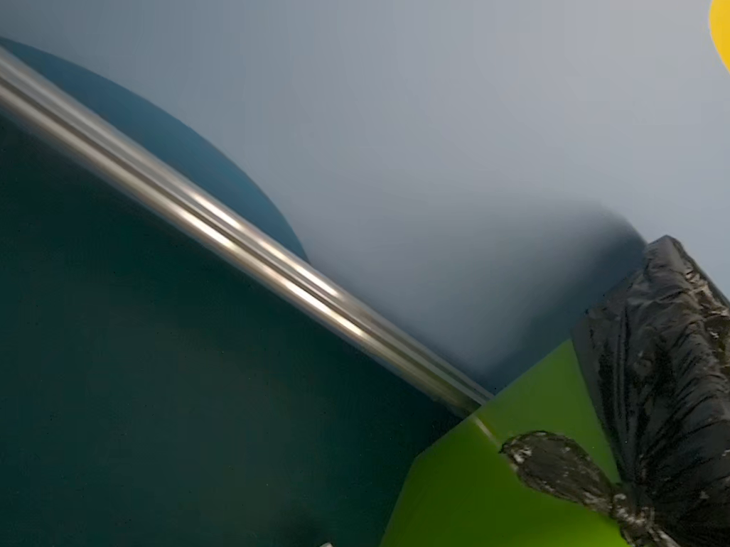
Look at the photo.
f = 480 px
Depth estimate for the surface at column 355, row 38, please. A rough figure will do. 41 cm.
Depth estimate for the surface at column 224, row 19, please. A rough figure will do. 43 cm.
Depth estimate for the surface at column 432, row 332, please. A rough figure will do. 58 cm.
Depth estimate for the surface at column 384, row 299, please. A rough figure will do. 57 cm.
Depth estimate for the surface at column 478, row 379, please. A rough figure will do. 61 cm.
Depth estimate for the surface at column 556, row 137, please. A rough figure will do. 41 cm.
